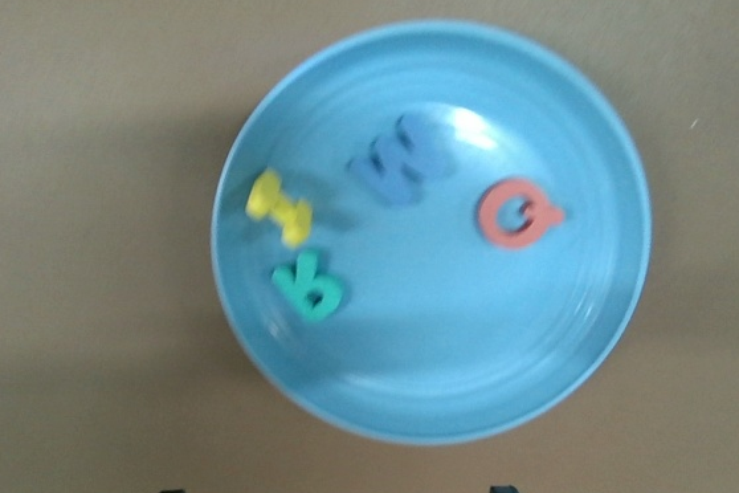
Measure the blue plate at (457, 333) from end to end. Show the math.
True size: about 19.4 cm
Edges: (212, 232), (649, 232)
Size in the image = 649 - 212 = 437 px
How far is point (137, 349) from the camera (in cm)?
29.1
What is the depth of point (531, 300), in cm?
25.6
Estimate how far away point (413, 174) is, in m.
0.236
